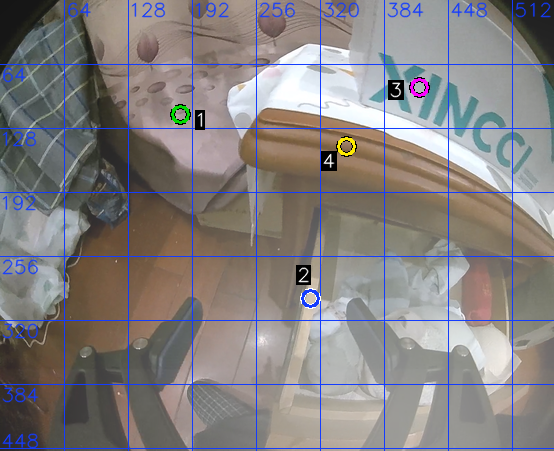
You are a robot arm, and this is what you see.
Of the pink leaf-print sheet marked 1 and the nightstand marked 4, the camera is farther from the pink leaf-print sheet.
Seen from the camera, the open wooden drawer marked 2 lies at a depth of 0.213 meters.
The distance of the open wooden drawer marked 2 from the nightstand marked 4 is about 0.158 meters.
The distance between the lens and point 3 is 0.090 meters.
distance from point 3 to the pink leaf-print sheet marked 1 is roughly 0.493 meters
